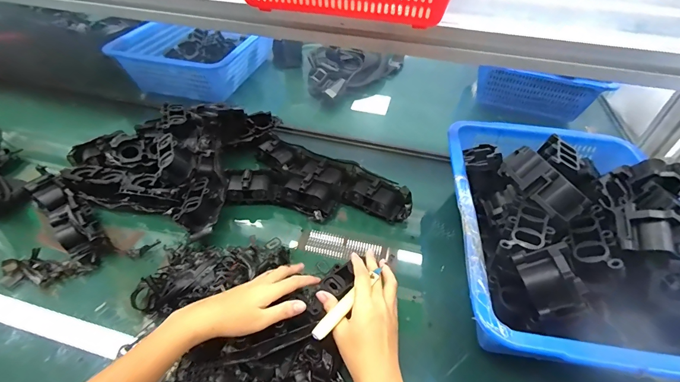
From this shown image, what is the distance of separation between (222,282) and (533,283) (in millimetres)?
372

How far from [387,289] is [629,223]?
269 mm

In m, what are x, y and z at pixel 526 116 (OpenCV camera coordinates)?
(0.453, -0.181, 0.822)

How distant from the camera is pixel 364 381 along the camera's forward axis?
0.334 meters

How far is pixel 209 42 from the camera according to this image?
2.829 feet

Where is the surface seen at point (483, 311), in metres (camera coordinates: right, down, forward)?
(0.144, 0.120, 0.339)

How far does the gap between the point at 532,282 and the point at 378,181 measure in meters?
0.286

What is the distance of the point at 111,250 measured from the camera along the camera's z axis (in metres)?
0.512

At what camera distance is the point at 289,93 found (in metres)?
1.051

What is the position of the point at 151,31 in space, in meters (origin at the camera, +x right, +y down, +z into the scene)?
(-0.475, -0.403, 0.852)

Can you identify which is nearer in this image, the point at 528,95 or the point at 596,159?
the point at 596,159

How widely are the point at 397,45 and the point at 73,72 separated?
0.886 m

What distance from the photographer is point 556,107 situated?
776 mm

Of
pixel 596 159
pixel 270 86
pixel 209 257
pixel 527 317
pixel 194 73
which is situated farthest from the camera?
pixel 270 86

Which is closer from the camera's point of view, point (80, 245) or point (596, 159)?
point (80, 245)

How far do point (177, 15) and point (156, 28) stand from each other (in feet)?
1.595

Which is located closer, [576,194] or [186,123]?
[576,194]

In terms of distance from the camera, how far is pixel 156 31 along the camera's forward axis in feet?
2.828

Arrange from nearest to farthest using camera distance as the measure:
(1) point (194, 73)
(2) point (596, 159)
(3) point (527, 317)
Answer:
1. (3) point (527, 317)
2. (2) point (596, 159)
3. (1) point (194, 73)

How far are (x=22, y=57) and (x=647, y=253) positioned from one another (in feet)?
4.492

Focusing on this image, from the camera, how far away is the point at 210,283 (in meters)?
0.452

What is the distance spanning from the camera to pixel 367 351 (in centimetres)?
34.7

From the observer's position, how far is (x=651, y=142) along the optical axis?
2.195ft
